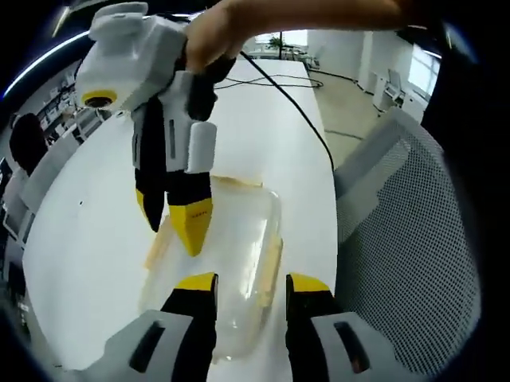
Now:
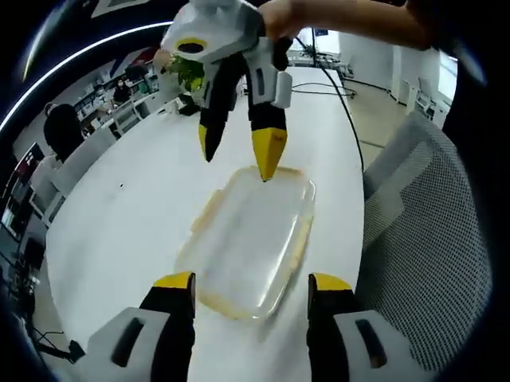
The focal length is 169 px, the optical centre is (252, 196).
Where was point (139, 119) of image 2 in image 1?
[101, 122]
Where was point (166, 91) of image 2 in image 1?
hidden
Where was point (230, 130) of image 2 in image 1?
hidden
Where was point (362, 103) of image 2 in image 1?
[329, 93]
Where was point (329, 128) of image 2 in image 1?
[294, 123]
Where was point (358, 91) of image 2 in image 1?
[325, 82]
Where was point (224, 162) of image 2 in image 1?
hidden
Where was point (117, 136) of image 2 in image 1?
[80, 142]
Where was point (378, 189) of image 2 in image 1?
[351, 188]
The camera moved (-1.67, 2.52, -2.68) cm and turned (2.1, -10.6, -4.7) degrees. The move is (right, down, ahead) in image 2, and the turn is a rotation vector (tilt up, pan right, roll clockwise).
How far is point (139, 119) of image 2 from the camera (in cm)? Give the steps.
In image 1: (101, 122)
Lens distortion: too large to triangulate
Depth ≈ 234.1 cm
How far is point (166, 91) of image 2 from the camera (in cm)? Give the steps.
In image 1: hidden, so can't triangulate
Depth ≈ 116.9 cm
